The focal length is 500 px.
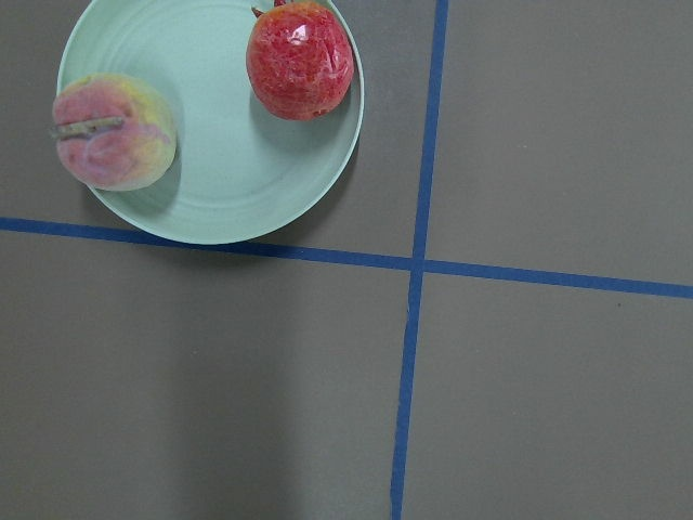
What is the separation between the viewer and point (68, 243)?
0.394m

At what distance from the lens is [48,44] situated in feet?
1.314

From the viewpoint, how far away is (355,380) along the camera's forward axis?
0.395m

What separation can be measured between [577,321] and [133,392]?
35.7 cm

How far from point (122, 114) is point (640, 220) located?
0.400 meters

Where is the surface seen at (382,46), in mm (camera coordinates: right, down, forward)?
(29, -173, 407)

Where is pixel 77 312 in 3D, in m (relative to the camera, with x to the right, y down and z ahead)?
(-0.211, 0.043, 0.392)

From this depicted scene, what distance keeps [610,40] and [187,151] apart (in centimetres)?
35.7

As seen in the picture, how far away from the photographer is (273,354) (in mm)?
395

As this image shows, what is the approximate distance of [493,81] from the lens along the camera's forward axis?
0.408 meters

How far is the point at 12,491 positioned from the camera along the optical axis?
384 millimetres

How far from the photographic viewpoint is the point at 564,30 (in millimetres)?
412

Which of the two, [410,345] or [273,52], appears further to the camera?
[410,345]

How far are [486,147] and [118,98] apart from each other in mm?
275

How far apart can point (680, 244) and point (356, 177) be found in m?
0.270

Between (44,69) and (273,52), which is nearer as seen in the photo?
(273,52)

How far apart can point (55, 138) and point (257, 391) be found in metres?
0.231

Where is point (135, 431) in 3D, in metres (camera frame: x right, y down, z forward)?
(-0.164, 0.135, 0.389)

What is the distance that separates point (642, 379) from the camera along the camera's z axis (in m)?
0.401

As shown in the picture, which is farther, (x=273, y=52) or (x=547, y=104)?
(x=547, y=104)

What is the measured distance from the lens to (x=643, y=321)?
40.4cm
